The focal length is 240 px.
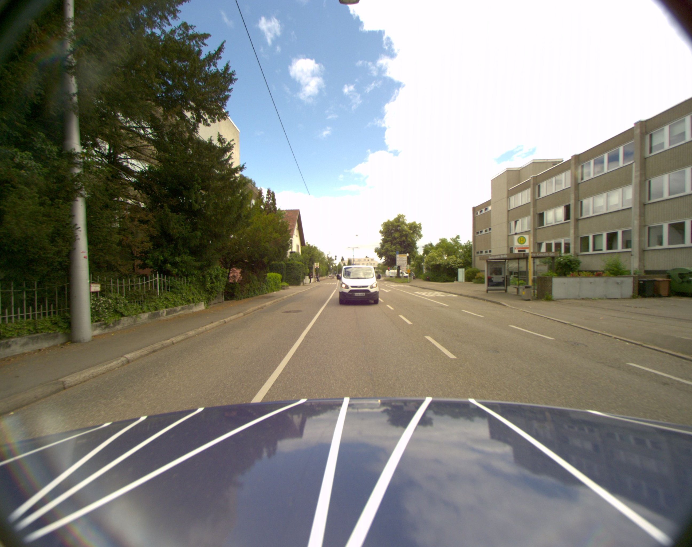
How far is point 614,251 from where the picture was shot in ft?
63.2

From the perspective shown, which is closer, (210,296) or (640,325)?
(640,325)

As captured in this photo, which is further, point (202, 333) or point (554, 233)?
point (554, 233)

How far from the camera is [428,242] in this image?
45.1 meters

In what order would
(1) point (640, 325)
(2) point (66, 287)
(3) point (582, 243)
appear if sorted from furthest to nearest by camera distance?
1. (3) point (582, 243)
2. (1) point (640, 325)
3. (2) point (66, 287)

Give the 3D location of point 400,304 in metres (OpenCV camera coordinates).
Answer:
(2.60, 1.39, 11.95)

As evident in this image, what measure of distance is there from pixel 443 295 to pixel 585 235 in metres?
17.4

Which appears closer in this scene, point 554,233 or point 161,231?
point 161,231

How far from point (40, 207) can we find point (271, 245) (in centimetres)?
947

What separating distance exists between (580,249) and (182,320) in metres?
30.5

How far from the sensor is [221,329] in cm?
781

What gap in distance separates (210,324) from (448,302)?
10837mm

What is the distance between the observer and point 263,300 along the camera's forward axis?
14547 millimetres

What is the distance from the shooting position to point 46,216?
4.94 m

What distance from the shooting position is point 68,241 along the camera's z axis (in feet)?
16.6

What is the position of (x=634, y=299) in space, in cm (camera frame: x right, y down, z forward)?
(1290, 102, 1092)

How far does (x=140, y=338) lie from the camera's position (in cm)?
622

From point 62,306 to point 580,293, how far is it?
18952 millimetres

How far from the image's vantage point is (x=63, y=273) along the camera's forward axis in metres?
5.10

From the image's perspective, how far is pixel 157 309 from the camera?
7810 mm

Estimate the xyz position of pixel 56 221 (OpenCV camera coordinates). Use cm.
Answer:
(-532, -101, 445)

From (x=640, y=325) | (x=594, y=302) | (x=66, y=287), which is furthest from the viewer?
(x=594, y=302)

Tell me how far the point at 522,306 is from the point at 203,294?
14.0 metres
